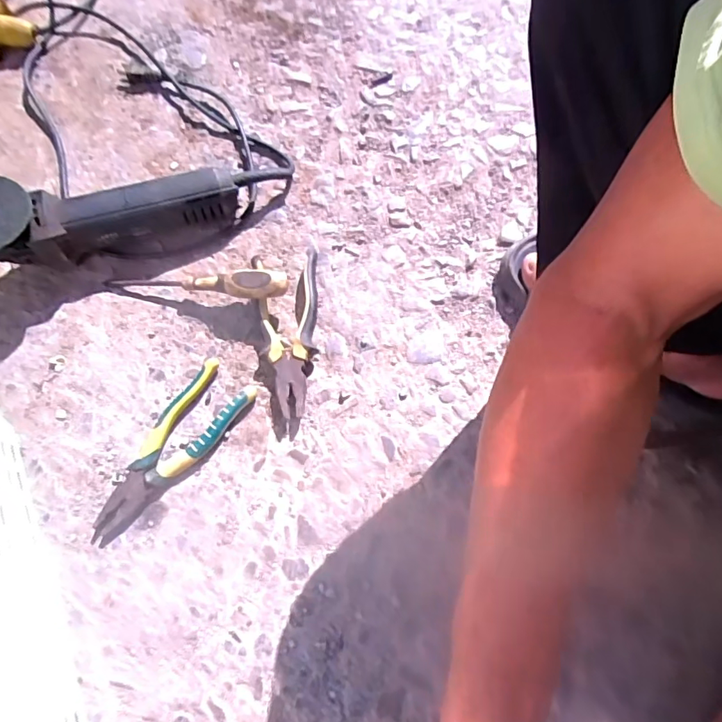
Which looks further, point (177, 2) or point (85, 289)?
point (177, 2)

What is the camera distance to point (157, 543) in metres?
0.487

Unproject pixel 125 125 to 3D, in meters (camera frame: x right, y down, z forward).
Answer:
(-0.310, -0.311, 0.662)

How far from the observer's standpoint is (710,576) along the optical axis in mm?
493

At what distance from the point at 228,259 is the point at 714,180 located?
1.669 ft

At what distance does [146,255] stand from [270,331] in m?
0.184

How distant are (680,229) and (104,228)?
0.549m

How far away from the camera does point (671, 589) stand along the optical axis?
0.500 meters

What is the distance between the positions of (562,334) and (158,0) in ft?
2.686

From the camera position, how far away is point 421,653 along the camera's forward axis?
1.540 feet

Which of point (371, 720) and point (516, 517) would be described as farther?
point (371, 720)

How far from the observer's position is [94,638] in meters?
0.461

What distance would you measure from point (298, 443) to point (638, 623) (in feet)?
1.260

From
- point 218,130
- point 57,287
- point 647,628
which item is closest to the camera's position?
point 647,628

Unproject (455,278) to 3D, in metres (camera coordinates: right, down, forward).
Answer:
(0.112, -0.097, 0.595)

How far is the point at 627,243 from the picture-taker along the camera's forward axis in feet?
0.749

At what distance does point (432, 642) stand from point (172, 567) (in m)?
0.260

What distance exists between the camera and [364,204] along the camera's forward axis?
0.626m

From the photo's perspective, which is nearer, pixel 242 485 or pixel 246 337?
pixel 242 485

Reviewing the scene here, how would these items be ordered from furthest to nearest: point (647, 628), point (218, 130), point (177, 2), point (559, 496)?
point (177, 2) → point (218, 130) → point (647, 628) → point (559, 496)

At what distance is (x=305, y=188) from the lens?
635 mm

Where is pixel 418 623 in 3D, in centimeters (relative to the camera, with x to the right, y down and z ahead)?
(5.5, 25.2, 47.7)

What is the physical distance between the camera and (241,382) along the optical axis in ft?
1.774
